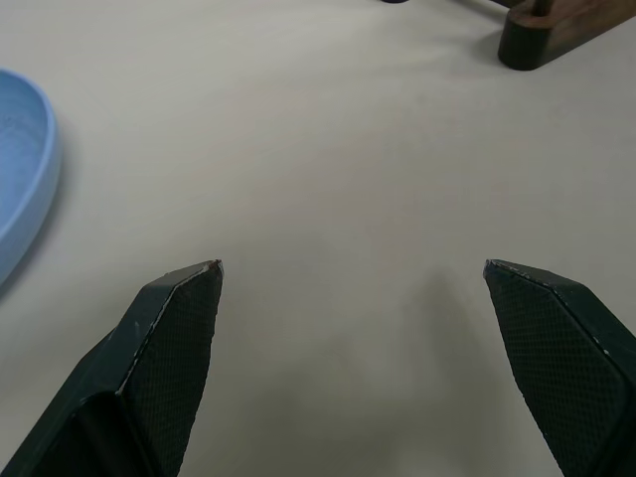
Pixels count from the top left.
Is the spot at pixel [549, 57] nearer to the point the photo was taken from than the spot at pixel [140, 355]? Nope.
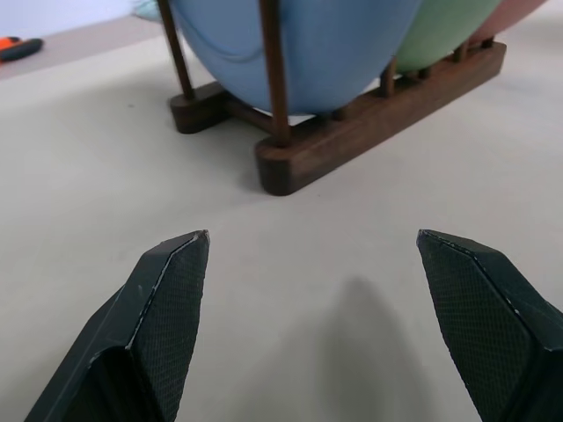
Is the spot at pixel [342, 221] nearer to the point the photo was taken from than the spot at pixel [192, 40]? Yep.
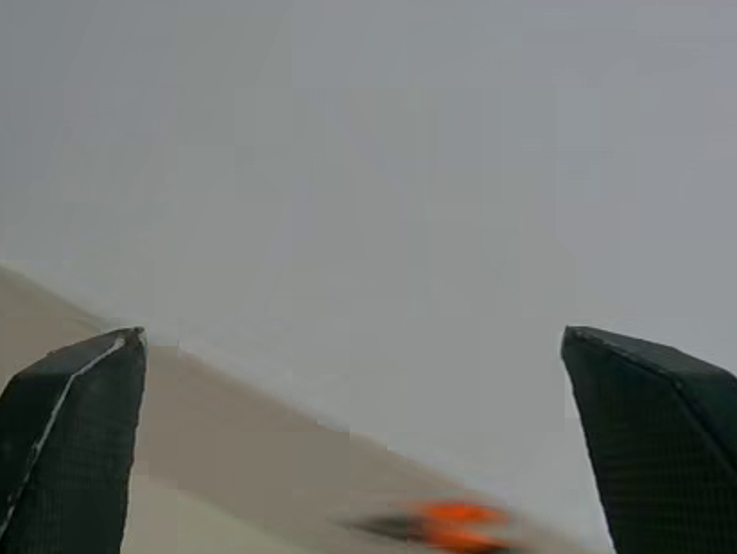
Is the spot at pixel [26, 440] nearer to the point the photo was taken from than the spot at pixel [458, 538]? Yep.
